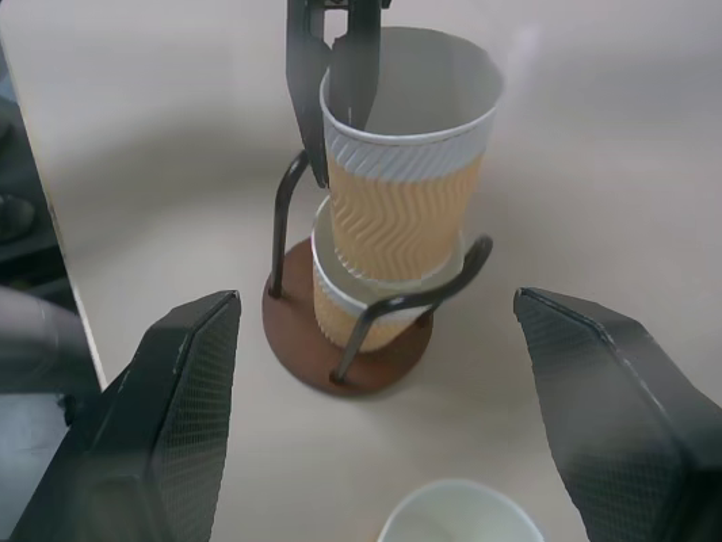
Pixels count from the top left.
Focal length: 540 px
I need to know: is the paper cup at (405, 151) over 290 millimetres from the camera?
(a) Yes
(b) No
b
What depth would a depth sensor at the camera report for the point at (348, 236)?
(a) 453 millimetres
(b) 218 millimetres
b
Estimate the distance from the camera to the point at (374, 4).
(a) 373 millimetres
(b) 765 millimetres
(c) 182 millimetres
c
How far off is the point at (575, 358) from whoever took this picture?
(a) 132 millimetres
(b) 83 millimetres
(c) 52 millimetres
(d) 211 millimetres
b
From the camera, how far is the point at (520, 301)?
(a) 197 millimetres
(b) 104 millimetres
b
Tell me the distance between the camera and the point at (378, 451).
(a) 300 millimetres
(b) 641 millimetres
a
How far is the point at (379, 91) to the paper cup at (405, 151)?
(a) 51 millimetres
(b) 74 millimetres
a
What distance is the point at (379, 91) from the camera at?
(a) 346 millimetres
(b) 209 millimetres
b
